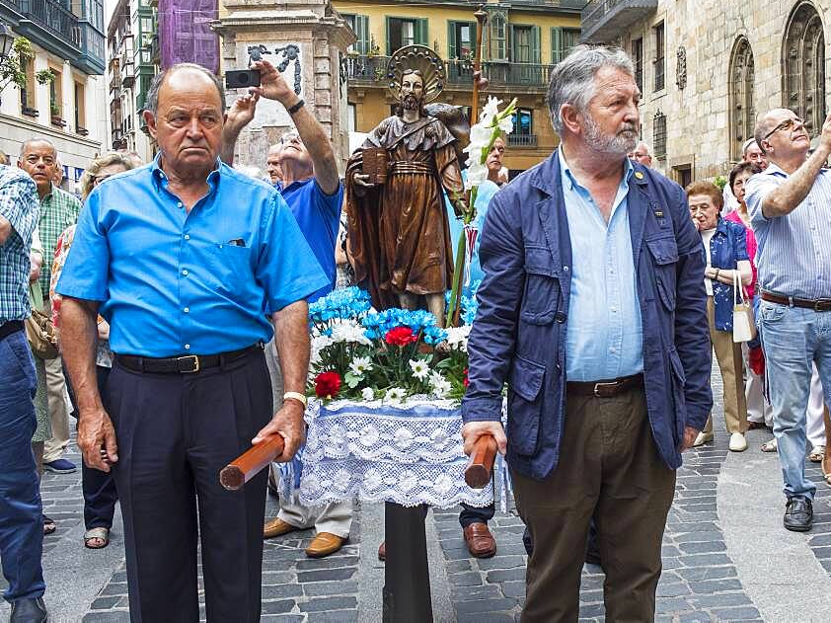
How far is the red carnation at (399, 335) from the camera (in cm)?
396.5
